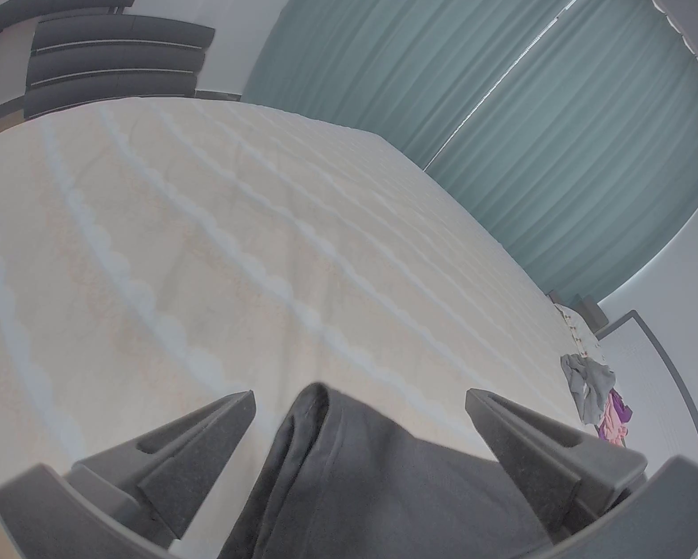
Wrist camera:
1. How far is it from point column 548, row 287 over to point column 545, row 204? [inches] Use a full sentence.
The real-world distance between point column 548, row 287 and point column 545, row 204 is approximately 25.5 in.
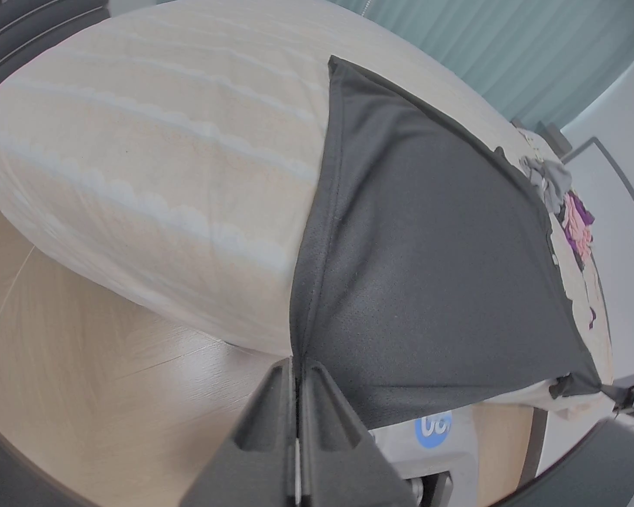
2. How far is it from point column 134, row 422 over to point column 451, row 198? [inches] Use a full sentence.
The real-world distance between point column 134, row 422 and point column 451, row 198 is approximately 27.6 in.
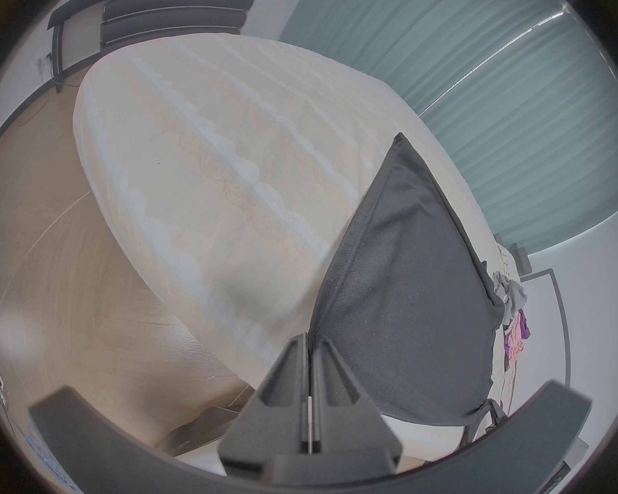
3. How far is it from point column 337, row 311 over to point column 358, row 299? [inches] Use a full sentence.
The real-world distance between point column 337, row 311 and point column 358, row 299 is approximately 0.9 in.
